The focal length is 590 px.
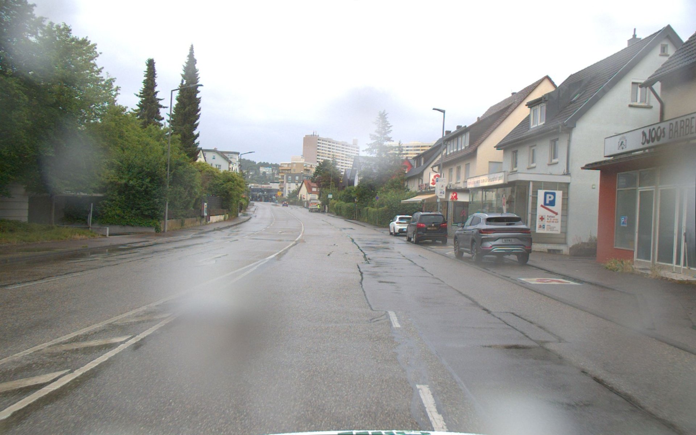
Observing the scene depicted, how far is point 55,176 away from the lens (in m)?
25.2

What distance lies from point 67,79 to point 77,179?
4814 mm

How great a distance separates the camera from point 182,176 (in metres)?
37.9

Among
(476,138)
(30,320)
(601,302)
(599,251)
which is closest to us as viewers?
(30,320)

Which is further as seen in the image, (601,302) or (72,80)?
(72,80)

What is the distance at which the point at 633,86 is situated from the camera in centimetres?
2990

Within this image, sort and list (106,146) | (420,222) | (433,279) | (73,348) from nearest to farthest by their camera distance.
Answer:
(73,348) < (433,279) < (106,146) < (420,222)

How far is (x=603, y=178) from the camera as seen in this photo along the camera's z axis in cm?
2098

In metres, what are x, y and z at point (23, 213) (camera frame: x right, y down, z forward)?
(-15.42, -0.01, 27.31)

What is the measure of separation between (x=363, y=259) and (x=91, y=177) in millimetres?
15072

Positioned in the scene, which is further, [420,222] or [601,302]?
[420,222]

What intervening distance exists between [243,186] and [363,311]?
198 ft

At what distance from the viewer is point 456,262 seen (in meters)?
20.3

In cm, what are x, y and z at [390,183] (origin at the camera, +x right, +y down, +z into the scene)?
(442, -347, 6958)

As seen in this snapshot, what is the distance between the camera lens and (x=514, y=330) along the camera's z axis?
8090mm

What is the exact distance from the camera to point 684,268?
15.6 meters

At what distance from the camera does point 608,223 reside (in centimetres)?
2039

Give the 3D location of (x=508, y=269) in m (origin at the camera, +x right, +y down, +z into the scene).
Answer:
(4.65, 1.58, 17.61)

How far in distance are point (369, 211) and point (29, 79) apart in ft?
173

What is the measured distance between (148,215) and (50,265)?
65.5 ft

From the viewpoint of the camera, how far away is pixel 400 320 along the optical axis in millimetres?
8638

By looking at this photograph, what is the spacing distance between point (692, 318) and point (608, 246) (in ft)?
37.8

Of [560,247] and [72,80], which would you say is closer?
[72,80]
